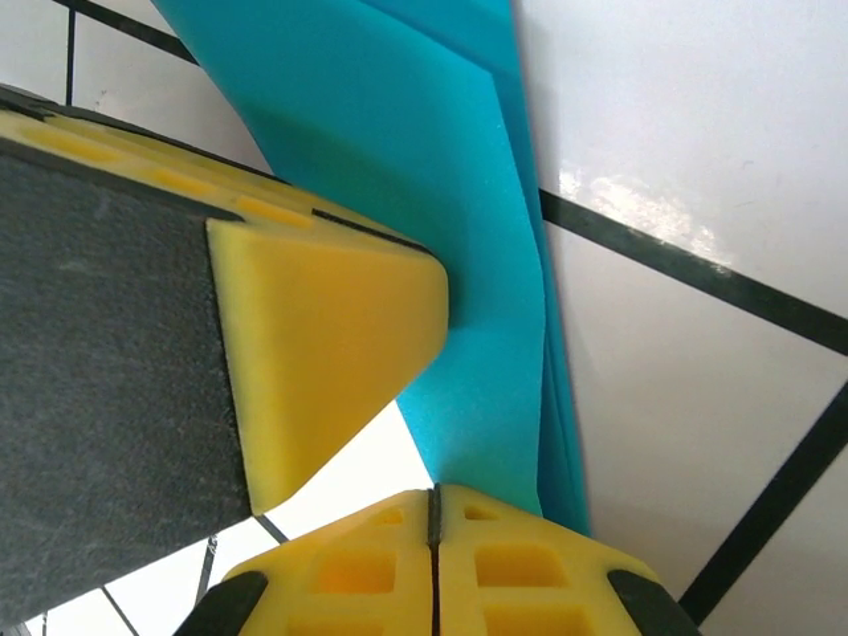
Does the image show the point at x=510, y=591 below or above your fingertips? below
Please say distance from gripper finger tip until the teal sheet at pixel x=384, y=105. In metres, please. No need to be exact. 0.07
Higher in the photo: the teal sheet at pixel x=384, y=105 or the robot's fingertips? the teal sheet at pixel x=384, y=105
